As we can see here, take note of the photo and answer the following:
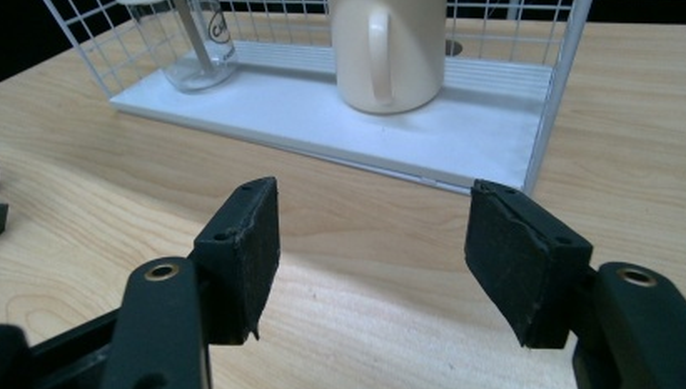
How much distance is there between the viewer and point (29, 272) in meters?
0.236

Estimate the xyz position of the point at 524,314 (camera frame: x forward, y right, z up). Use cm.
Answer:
(7.8, 3.9, -2.6)

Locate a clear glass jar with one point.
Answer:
[194,39]

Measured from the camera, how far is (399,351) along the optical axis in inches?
6.59

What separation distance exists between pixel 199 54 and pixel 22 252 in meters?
0.203

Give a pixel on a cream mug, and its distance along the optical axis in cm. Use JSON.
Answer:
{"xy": [389, 47], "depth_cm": 23.1}

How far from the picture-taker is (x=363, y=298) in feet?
0.619

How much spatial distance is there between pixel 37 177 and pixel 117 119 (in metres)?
0.090

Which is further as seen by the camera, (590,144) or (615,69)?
(615,69)

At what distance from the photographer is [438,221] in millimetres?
217

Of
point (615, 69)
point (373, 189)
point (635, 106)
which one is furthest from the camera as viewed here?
point (615, 69)

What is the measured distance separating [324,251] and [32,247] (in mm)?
210

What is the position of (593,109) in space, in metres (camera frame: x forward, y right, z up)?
(0.271, 0.189, 0.064)

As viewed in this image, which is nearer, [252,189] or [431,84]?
[252,189]

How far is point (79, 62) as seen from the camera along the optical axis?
0.502 meters

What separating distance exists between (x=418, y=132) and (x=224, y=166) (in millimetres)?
151

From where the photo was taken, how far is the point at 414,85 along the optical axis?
0.835ft

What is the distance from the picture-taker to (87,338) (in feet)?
0.207

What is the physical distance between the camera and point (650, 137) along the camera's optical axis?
242mm
